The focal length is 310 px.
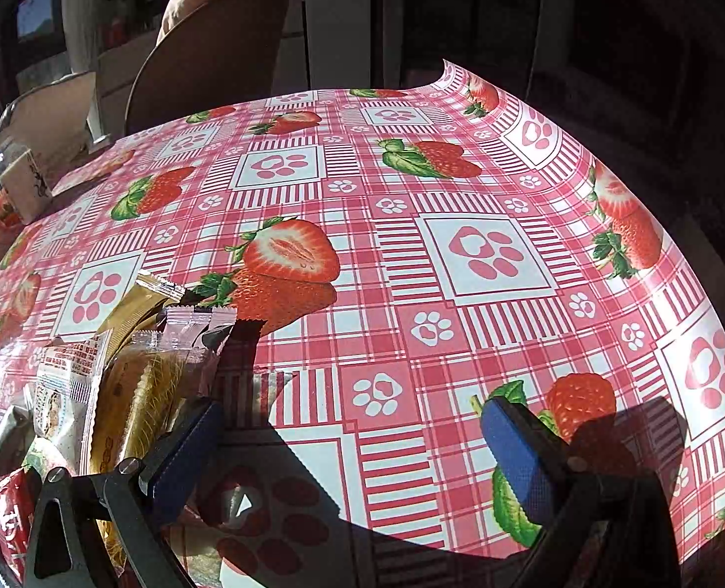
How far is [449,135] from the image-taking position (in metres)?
0.27

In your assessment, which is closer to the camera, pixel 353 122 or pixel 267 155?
pixel 267 155

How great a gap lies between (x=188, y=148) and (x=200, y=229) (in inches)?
7.20

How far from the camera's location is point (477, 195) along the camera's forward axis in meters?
0.20

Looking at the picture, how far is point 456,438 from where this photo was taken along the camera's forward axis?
0.10 m

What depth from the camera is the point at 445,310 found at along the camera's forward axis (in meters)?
0.14

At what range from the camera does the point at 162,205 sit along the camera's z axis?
0.20 meters

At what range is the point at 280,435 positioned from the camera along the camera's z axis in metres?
0.10

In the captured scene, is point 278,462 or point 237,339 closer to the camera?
point 278,462

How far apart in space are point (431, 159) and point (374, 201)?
0.281ft

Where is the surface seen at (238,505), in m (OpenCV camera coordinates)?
(-0.044, 0.075, 0.082)

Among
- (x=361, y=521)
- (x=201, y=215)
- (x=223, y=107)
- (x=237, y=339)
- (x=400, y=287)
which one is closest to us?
(x=361, y=521)

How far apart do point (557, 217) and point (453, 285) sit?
0.12 m

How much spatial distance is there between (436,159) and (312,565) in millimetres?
275

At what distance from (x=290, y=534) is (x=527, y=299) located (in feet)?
0.49

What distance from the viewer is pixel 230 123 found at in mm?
312

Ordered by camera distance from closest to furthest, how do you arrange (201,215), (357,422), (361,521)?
(361,521) < (357,422) < (201,215)

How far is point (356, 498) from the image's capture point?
0.09 meters

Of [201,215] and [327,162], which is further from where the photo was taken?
[327,162]

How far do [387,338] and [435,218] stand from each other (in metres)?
0.09

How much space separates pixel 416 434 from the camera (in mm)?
103

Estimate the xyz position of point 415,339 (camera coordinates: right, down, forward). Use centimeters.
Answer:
(2.3, 2.0, 12.9)

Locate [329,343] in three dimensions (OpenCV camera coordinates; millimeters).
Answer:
(-14, 21, 127)
